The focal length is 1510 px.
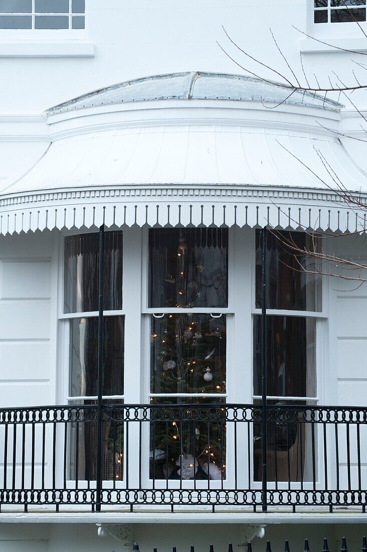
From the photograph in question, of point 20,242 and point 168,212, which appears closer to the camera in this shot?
point 168,212

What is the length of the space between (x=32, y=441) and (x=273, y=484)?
242 centimetres

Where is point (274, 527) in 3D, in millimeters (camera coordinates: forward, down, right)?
(14282, 2375, 860)

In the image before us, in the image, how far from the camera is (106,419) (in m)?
14.5

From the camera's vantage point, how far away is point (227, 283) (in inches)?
586

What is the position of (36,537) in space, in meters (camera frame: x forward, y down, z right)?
(15.17, 2.62, -1.47)

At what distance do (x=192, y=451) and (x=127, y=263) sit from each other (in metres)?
2.05

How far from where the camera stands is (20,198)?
1443 cm

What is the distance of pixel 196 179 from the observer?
1385 centimetres

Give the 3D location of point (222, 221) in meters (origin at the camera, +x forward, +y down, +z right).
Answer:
(13.45, -0.48, 0.35)

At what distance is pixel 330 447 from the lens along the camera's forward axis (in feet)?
49.4

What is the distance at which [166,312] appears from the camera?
1482 cm

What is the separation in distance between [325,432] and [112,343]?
2.46m

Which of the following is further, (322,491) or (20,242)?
(20,242)

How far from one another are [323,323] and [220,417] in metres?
1.74

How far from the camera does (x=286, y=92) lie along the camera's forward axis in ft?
53.4

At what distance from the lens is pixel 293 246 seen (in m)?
14.7

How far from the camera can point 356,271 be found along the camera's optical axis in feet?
51.0

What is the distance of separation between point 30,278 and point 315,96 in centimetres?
367

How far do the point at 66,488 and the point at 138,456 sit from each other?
82 centimetres
